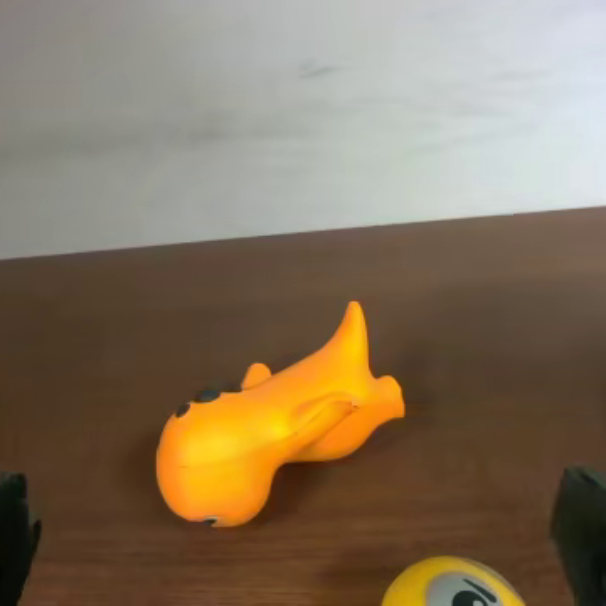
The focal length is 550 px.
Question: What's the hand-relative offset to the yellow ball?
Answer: Right: 0.052 meters / down: 0.102 meters / forward: 0.060 meters

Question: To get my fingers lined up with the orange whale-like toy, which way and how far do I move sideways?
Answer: Right: 0.002 meters

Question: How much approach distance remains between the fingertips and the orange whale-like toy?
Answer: 0.158 meters

